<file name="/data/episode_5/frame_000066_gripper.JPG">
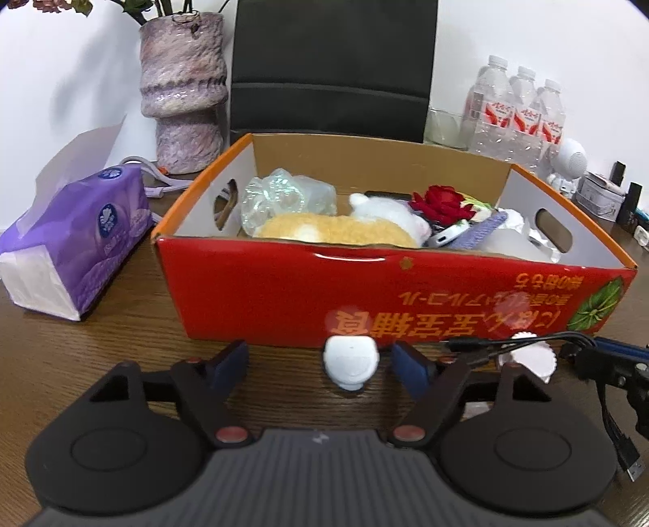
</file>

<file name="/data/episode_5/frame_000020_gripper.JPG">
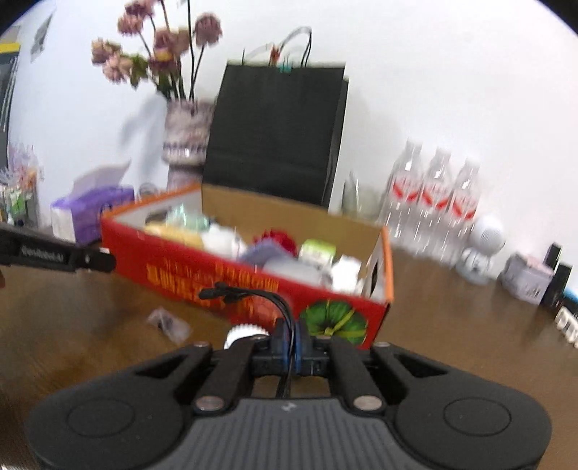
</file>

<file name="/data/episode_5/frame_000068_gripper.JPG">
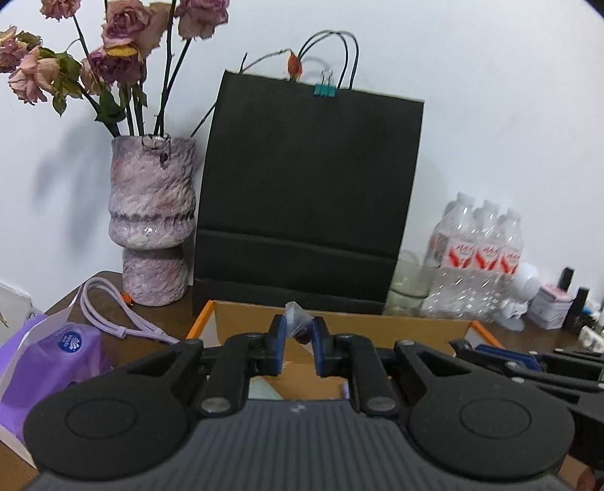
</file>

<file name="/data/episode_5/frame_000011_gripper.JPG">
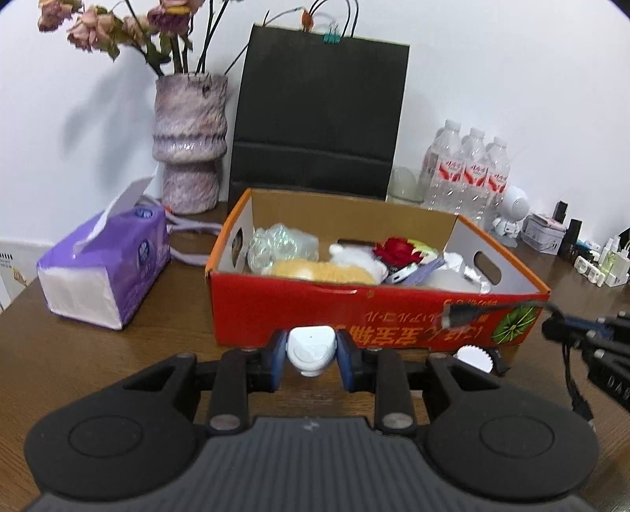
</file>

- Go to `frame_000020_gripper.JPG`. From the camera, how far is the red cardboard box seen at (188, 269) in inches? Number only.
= 9.6
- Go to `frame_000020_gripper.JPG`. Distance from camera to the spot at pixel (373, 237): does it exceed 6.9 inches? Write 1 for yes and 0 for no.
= 1
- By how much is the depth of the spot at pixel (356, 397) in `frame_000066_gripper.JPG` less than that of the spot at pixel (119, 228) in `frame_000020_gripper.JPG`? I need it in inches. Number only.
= 4.2
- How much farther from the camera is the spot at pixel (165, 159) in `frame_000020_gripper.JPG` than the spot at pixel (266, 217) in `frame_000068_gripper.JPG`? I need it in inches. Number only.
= 7.8
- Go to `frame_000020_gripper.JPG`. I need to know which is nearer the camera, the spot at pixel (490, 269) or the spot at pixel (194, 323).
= spot at pixel (194, 323)
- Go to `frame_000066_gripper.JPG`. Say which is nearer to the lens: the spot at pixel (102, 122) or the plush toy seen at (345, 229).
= plush toy seen at (345, 229)
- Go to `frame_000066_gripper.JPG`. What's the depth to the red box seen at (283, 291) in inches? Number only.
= 5.6
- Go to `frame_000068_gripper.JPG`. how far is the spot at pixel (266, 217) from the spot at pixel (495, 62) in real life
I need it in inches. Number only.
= 20.9
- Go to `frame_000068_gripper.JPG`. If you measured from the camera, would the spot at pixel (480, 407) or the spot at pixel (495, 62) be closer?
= spot at pixel (480, 407)
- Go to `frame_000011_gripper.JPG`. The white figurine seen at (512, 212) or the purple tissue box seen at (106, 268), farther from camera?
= white figurine
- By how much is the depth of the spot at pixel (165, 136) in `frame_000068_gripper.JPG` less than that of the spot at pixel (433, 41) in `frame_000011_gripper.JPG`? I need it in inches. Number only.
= 4.9
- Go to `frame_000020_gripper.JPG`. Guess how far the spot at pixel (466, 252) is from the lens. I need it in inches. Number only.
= 19.1
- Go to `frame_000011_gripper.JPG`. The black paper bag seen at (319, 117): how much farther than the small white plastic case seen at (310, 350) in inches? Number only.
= 11.4
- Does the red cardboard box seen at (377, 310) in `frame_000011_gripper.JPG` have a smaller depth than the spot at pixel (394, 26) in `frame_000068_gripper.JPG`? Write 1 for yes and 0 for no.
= 1
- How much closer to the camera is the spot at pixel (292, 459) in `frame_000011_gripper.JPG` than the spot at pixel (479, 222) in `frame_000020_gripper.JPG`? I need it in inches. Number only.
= 15.6
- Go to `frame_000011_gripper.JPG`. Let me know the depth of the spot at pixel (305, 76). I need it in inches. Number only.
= 15.3
